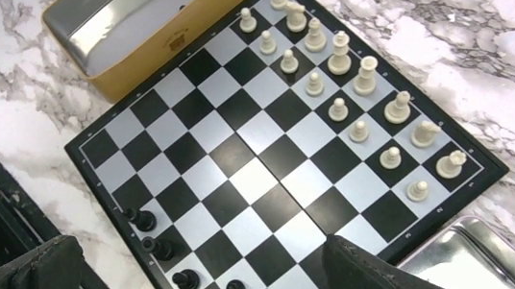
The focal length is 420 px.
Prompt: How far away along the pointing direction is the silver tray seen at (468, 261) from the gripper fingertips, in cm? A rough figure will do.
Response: 8 centimeters

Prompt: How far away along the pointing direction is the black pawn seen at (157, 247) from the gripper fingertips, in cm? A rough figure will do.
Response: 11 centimeters

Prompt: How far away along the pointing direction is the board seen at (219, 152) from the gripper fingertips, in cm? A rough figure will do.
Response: 19 centimeters

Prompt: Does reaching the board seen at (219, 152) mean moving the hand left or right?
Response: right

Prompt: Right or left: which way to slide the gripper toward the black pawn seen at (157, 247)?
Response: left

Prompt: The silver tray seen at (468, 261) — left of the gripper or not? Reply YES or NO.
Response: NO

